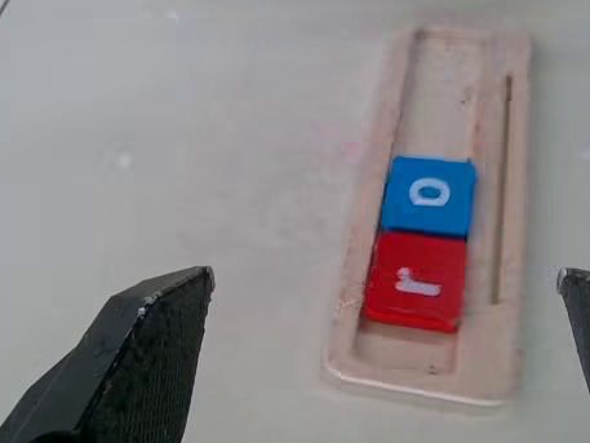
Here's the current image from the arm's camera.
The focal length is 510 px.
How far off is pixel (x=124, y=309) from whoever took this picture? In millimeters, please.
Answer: About 76mm.
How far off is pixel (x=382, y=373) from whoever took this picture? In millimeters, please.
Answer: About 155mm.
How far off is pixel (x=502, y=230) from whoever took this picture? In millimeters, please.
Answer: About 173mm.
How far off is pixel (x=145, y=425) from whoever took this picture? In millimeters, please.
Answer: About 71mm.
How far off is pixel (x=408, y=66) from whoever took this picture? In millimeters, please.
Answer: About 221mm.
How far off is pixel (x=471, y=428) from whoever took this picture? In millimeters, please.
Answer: About 145mm.
